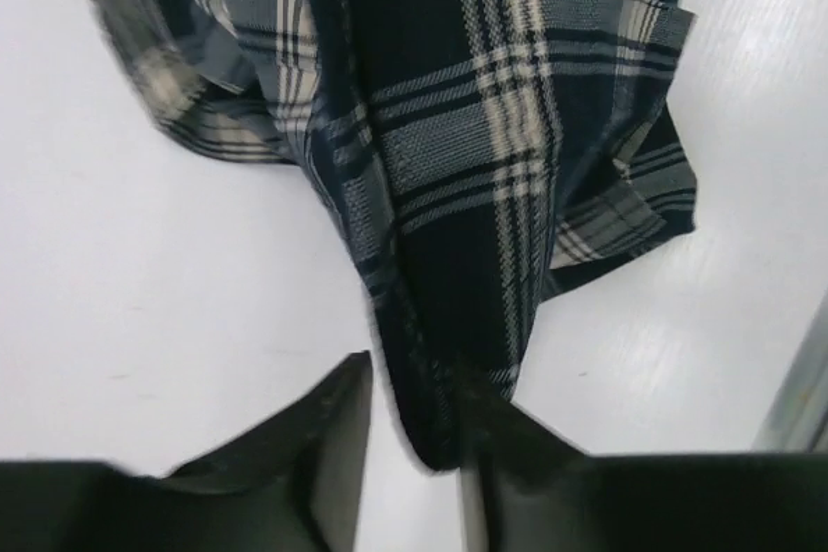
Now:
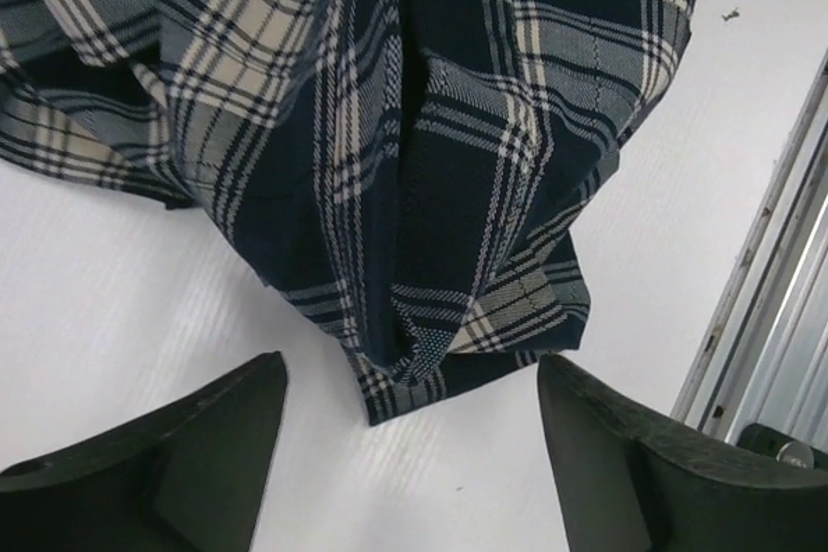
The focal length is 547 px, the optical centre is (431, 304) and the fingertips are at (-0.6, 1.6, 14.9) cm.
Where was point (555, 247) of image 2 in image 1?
[648, 133]
